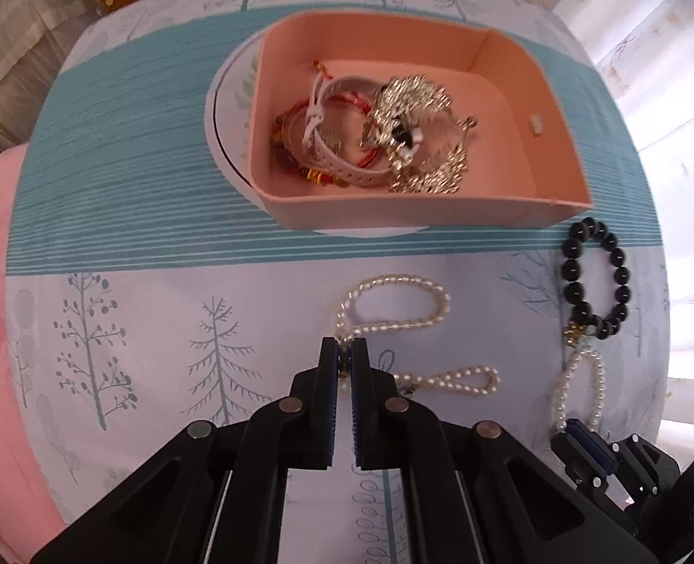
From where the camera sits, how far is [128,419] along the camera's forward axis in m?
0.135

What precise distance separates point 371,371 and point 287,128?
135 millimetres

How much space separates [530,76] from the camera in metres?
0.136

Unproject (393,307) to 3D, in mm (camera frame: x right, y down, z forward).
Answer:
(24, 13, 154)

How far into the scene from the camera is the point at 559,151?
13.4 cm

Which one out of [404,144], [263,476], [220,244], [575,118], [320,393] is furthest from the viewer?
[575,118]

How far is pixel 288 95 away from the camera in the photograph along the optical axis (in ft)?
0.501

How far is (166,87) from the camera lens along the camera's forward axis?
6.14 inches

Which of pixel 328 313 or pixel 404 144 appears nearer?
pixel 404 144

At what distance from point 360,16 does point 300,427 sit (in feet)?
0.678

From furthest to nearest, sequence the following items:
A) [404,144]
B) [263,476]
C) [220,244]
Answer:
[220,244], [404,144], [263,476]

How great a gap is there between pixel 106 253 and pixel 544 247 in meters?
0.285

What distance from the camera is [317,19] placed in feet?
0.411

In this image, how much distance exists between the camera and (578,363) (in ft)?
0.527

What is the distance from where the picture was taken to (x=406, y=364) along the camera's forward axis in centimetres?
15.2

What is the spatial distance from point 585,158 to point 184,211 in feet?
1.013

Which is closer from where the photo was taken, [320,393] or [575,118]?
[320,393]

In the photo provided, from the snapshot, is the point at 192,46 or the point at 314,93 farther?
the point at 192,46

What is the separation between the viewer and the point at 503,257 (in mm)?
162

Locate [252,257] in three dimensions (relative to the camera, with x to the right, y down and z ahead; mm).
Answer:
(-50, -13, 151)

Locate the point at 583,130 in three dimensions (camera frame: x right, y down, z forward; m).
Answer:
(0.222, -0.136, 0.183)

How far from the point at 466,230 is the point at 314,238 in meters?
0.088

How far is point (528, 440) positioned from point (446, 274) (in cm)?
13.1
